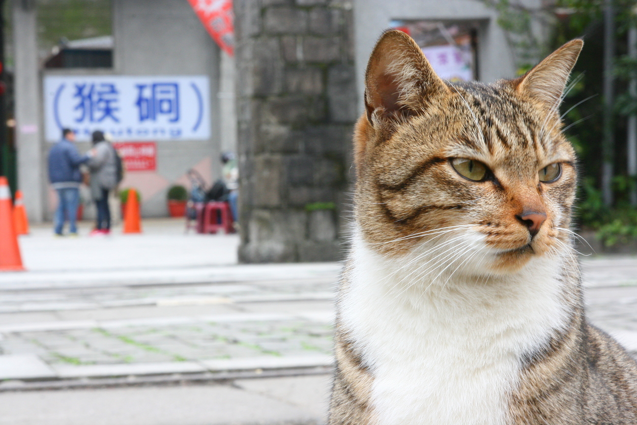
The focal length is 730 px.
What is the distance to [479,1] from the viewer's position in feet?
35.9

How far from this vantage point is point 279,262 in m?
9.93

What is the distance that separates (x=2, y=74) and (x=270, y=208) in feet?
49.7

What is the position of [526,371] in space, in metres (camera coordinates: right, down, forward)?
(0.59, 0.45, 2.07)

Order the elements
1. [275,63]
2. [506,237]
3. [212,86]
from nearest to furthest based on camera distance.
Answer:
[506,237] → [275,63] → [212,86]

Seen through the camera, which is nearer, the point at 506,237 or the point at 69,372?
the point at 506,237

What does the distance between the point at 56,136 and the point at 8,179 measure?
6.56ft

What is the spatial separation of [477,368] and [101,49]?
22106 millimetres

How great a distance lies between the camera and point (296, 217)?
991cm

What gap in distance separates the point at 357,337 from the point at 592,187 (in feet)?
33.0

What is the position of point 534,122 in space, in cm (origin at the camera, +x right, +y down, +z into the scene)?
(68, -28, 230)

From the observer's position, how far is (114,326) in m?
5.45

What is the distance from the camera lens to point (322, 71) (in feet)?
32.4

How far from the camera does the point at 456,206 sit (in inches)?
84.9

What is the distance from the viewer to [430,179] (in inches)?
86.7

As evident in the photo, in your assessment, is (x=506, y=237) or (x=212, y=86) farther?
(x=212, y=86)

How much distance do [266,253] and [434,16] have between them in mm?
4253

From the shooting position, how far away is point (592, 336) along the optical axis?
2.59 m

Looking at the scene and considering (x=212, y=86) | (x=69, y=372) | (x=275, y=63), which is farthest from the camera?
(x=212, y=86)

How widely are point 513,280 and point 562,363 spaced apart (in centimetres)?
28

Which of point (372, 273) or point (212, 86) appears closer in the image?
point (372, 273)

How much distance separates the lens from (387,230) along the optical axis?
2.26 metres

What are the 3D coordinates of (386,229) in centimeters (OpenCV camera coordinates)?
(21, 5, 226)
